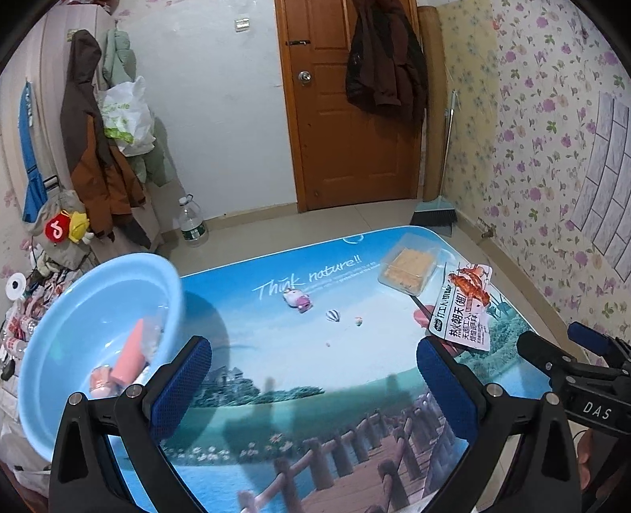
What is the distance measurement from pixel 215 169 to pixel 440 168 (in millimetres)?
1446

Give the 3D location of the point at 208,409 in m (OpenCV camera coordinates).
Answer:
(-0.102, 0.144, 0.184)

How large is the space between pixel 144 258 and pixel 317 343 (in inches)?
8.51

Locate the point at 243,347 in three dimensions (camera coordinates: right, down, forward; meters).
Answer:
(-0.078, 0.098, 0.244)

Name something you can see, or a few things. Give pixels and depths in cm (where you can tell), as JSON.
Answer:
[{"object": "pink tube", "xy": [131, 351], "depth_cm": 20.3}, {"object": "wooden door", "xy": [346, 116], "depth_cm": 133.8}, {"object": "light blue basin", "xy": [55, 355]}, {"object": "water bottle", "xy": [193, 221]}, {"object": "table", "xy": [294, 395], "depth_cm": 19.7}, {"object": "small pink toy", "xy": [298, 299], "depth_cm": 27.7}]

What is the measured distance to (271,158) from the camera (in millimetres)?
1431

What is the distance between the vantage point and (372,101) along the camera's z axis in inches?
47.63

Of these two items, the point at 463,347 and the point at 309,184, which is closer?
the point at 463,347

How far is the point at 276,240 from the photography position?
143.9 cm

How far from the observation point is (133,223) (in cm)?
104.1

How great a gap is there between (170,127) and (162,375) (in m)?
1.595

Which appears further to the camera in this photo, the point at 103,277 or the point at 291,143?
the point at 291,143

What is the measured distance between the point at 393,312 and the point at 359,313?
0.039 meters

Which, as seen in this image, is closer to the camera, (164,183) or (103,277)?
(103,277)

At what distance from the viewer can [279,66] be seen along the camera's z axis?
1.085 metres

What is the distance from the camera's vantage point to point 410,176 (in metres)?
1.662

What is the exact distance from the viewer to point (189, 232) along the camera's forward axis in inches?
55.63

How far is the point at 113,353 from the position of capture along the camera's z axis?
0.228m
